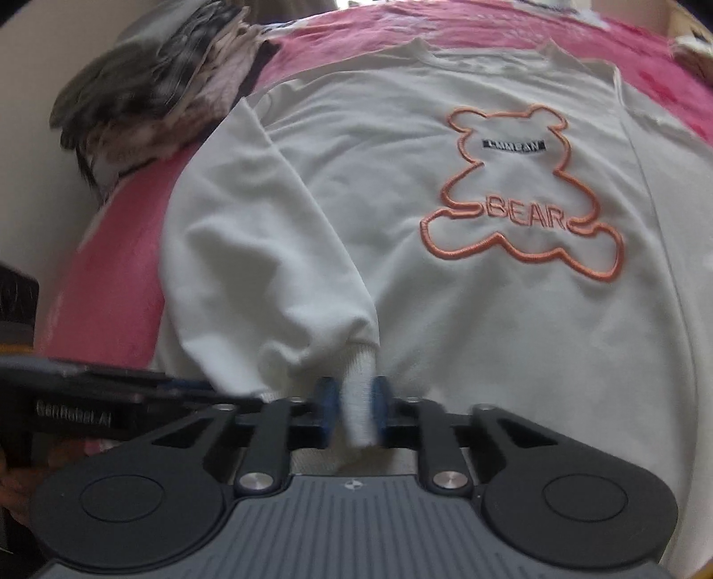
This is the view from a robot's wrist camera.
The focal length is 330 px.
Q: The white sweatshirt at column 446, row 312 — depth in millimeters?
A: Estimated at 157 millimetres.
Q: Calculate the distance from the point at column 198, row 310 to the point at column 390, row 79. Answer in millimeters.
A: roughly 298 millimetres
Q: Is the point at column 563, row 235 more in the foreground than the point at column 390, row 79?
A: Yes.
Q: How far from the camera would you say the point at column 198, row 310 is in millimeters?
A: Around 177 millimetres.
Q: what's the gap in depth from the point at column 357, row 472 to the point at column 243, row 182
Answer in millimeters.
A: That's about 93 millimetres.
Q: how far away is the point at column 596, row 128 from the camera in this shot
Answer in millimeters.
A: The point at column 596, row 128 sits about 190 millimetres away.
Q: Report the depth value at the point at column 448, row 239. Answer in millimeters.
A: About 175 millimetres from the camera.
